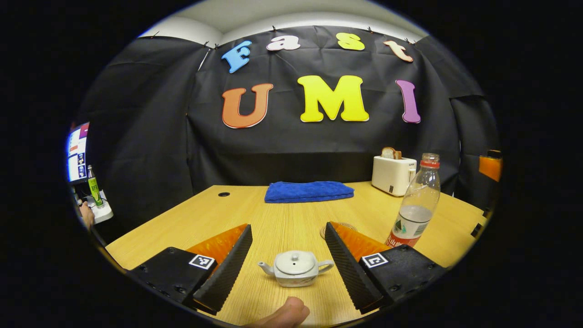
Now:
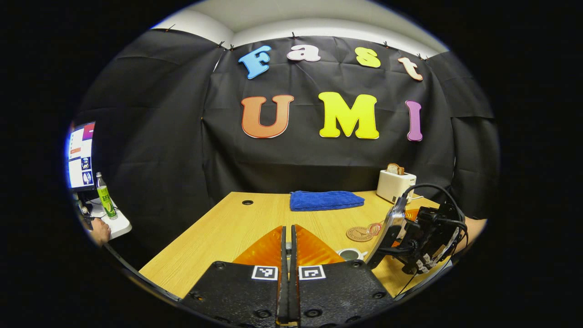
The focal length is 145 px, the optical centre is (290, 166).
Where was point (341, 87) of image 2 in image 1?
[322, 70]
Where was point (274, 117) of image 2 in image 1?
[253, 106]
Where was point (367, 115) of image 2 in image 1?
[353, 96]
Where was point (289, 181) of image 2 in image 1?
[274, 172]
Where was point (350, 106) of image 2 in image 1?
[332, 88]
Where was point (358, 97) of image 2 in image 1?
[341, 78]
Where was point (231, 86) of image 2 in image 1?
[214, 81]
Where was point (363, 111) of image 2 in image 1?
[348, 92]
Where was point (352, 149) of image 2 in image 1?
[338, 133]
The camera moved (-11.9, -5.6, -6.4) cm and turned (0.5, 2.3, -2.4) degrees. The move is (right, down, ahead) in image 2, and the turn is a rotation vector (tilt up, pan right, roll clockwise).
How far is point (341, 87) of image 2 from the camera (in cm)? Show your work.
Match in image 1: (322, 70)
Lens distortion: too large to triangulate
Estimated depth ≈ 67.8 cm
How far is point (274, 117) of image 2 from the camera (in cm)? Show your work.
Match in image 1: (253, 106)
Lens distortion: too large to triangulate
Estimated depth ≈ 74.9 cm
